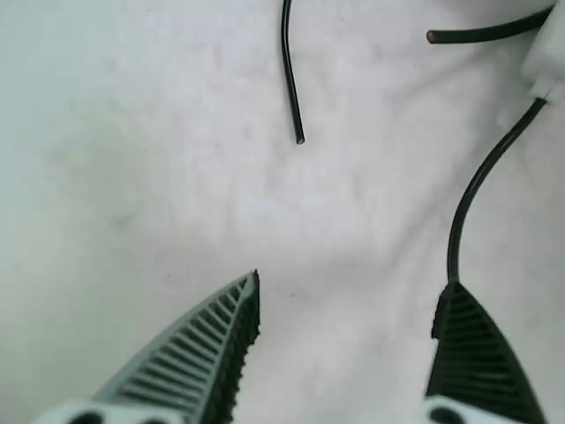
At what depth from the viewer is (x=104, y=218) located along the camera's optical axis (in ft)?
0.612

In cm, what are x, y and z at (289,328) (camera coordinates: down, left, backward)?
(4.7, -0.2, -16.1)

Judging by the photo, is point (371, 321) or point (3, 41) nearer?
point (371, 321)

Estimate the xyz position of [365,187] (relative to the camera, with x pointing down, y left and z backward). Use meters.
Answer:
(-0.010, -0.033, -0.159)

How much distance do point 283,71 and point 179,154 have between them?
5.9 centimetres

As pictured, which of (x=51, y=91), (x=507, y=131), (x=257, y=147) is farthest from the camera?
(x=51, y=91)

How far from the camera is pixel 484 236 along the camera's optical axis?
0.147 m

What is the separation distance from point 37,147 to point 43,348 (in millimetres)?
98

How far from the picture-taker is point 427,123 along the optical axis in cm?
15.6

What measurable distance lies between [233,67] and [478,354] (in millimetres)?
147

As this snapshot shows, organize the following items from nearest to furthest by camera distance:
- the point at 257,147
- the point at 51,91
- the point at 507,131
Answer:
the point at 507,131
the point at 257,147
the point at 51,91

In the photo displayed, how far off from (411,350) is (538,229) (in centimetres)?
6.3

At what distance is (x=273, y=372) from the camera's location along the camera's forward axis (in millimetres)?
161

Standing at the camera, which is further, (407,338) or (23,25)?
(23,25)

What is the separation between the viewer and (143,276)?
0.179m

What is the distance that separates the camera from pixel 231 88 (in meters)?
0.177

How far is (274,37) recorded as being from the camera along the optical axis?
0.573 ft

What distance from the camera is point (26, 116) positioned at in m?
0.203

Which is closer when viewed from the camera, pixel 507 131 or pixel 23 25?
pixel 507 131

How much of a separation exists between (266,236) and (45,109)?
132mm

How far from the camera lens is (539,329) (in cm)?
14.0

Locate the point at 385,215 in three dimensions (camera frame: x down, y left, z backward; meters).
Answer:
(0.001, -0.040, -0.156)

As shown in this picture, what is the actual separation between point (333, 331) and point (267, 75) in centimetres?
11.1
